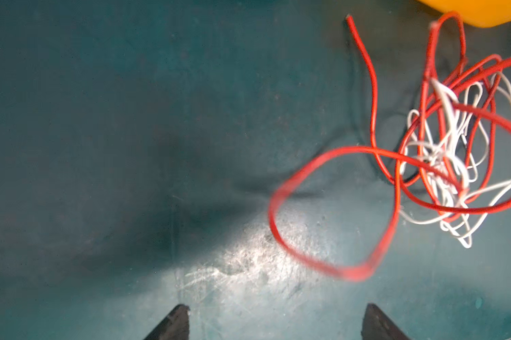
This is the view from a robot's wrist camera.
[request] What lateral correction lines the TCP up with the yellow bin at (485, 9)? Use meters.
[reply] 0.142 m to the right.
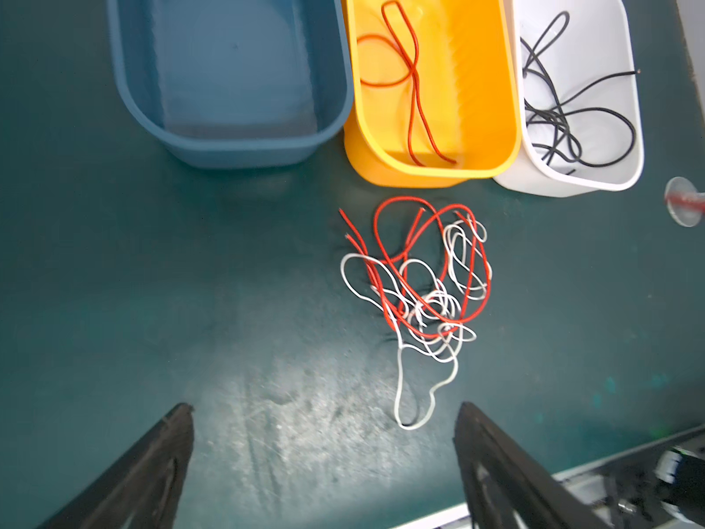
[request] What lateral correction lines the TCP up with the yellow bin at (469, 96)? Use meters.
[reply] 0.159 m to the right.
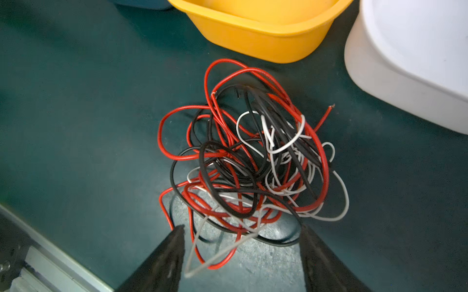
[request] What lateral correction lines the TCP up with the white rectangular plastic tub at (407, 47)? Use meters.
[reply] 0.157 m to the right.
